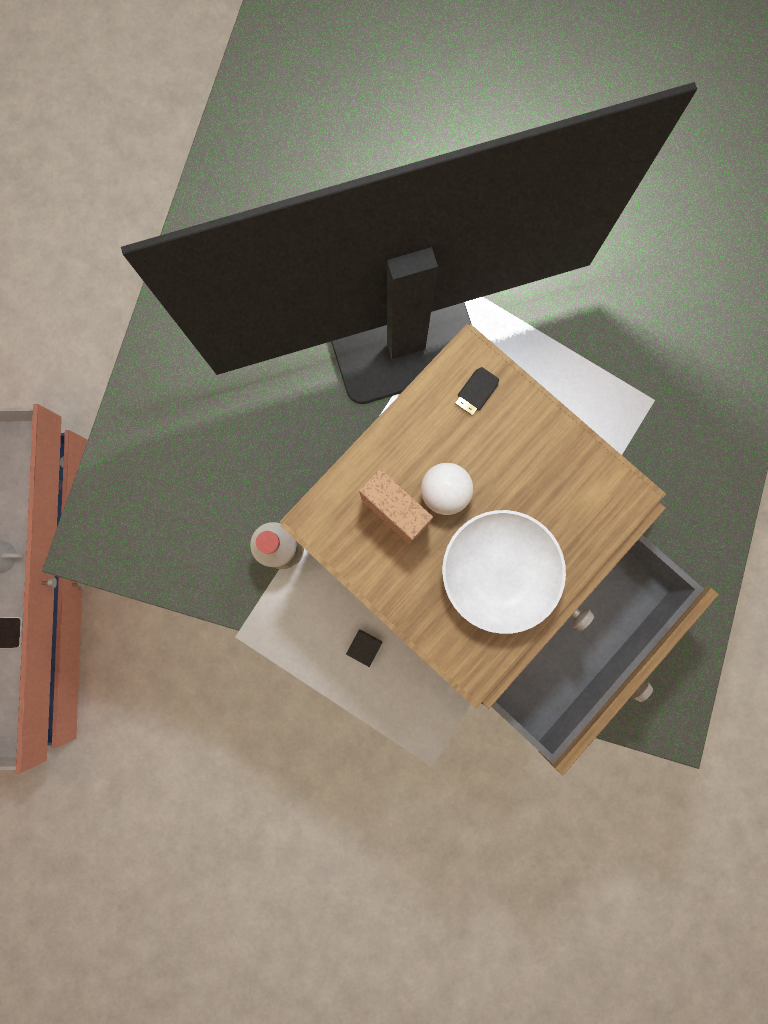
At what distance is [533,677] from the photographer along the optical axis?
90.3 centimetres

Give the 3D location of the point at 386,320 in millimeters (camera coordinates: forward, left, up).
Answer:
(974, -4, 274)

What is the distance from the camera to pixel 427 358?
3.480 ft

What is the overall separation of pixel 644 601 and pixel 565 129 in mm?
581

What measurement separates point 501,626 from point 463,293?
50.5 cm

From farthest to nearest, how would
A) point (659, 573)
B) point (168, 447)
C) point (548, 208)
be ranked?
point (168, 447) → point (659, 573) → point (548, 208)

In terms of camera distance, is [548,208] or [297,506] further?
[548,208]

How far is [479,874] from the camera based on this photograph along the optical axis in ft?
5.996

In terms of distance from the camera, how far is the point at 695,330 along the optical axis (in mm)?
1074

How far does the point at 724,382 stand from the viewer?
1.064m

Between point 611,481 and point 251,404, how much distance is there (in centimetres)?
57.7

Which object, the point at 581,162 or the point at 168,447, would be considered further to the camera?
the point at 168,447

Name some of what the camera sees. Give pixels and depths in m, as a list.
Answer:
- box [395, 506]: 0.658 m
- bottle [275, 547]: 0.892 m

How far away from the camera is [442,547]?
72.5 cm

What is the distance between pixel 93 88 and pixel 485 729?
2.265 metres

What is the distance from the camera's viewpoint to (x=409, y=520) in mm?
657

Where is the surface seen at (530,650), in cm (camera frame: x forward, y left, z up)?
(71.9, -15.5, -14.6)

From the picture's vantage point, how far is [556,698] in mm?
900
